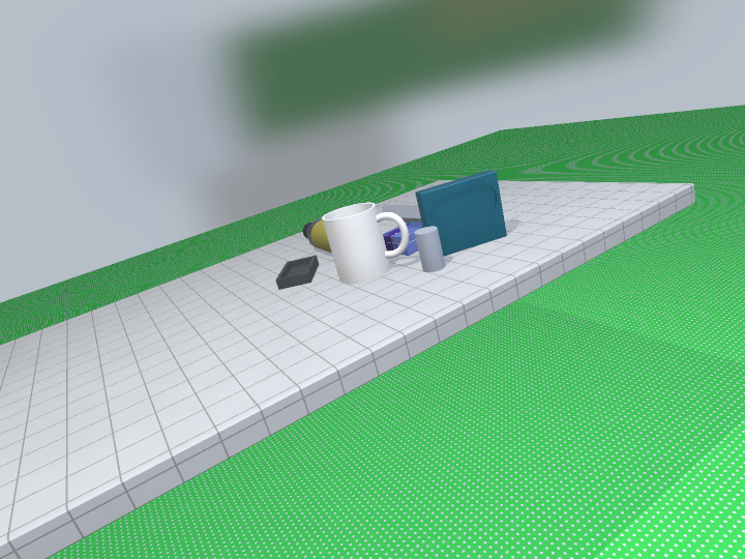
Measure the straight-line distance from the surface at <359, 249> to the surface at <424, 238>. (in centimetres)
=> about 8.6 cm
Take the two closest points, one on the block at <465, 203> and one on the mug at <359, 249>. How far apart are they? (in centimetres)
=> about 2.7 cm
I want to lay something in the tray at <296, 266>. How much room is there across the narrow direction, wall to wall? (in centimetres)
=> about 3.8 cm
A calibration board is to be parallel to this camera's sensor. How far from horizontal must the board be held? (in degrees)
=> about 71°
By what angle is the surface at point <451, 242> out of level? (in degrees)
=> about 90°
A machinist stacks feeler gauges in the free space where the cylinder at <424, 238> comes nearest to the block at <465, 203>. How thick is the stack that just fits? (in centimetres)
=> about 1.8 cm
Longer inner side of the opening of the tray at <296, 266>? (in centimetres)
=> about 7.1 cm
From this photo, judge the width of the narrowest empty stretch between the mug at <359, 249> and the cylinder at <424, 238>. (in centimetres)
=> about 1.7 cm
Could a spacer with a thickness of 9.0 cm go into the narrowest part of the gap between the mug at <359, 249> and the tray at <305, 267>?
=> no
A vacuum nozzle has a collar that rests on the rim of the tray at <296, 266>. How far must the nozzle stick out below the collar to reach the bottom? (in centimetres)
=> about 1.0 cm
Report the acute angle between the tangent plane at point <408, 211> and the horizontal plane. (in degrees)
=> about 61°
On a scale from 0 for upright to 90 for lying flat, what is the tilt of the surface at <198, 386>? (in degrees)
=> about 90°
